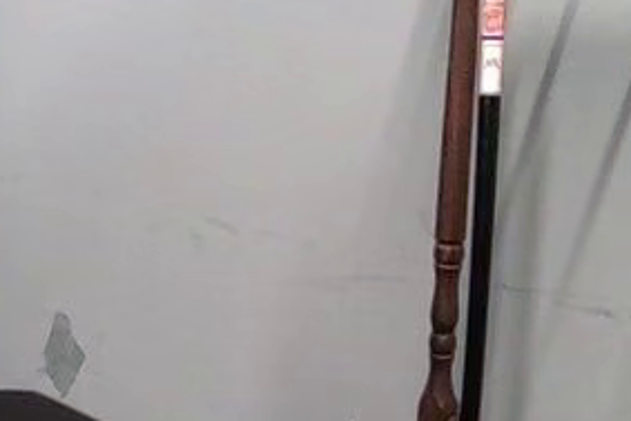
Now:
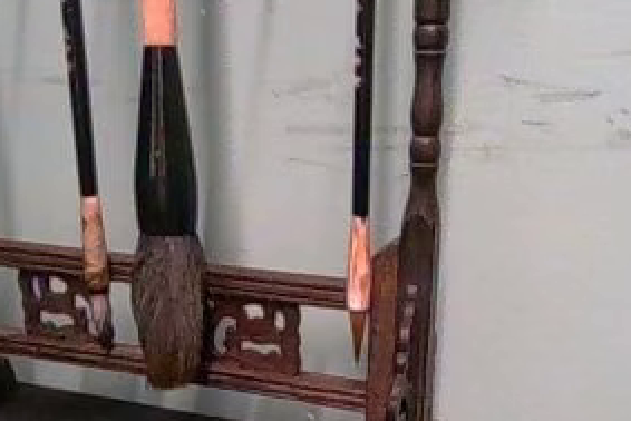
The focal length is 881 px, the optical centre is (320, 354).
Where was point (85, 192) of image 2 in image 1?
out of view
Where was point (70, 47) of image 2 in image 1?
out of view
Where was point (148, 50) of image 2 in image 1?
out of view
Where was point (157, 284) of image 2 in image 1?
out of view
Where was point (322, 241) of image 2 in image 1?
out of view
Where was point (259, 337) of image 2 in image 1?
out of view
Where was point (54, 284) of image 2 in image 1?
out of view
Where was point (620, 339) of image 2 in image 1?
out of view
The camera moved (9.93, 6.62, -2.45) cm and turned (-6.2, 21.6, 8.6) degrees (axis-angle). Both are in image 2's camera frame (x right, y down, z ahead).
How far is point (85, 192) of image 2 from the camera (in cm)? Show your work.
Same point in image 1: out of view, so can't triangulate
Depth ≈ 36.9 cm
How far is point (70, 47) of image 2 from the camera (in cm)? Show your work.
Same point in image 1: out of view, so can't triangulate
Depth ≈ 34.3 cm
